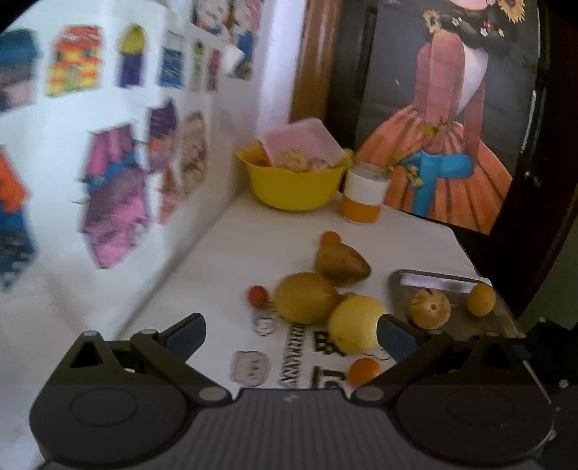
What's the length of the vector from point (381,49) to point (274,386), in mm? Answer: 836 mm.
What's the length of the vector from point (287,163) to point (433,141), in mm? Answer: 571 mm.
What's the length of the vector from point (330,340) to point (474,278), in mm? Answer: 323 mm.
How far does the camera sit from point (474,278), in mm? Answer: 398 mm.
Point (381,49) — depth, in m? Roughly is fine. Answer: 0.58 m.
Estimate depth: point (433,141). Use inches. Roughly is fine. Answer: 27 in.
